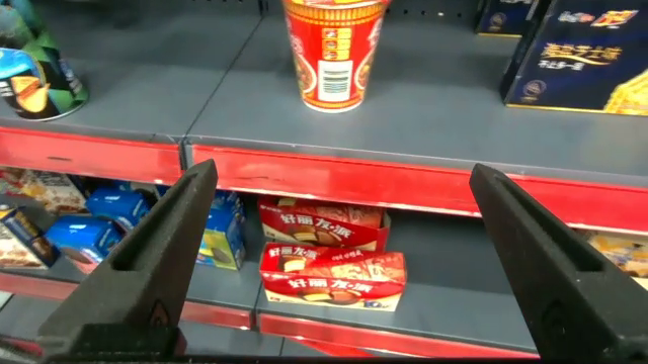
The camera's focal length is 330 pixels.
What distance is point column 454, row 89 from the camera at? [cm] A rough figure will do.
~36cm.
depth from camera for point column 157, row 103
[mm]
~341mm.
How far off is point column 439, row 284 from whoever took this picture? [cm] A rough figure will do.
~63cm.
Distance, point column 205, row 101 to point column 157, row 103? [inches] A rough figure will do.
~2in.
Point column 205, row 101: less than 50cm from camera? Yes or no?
Yes.
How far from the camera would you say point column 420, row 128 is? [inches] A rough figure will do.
~12in.
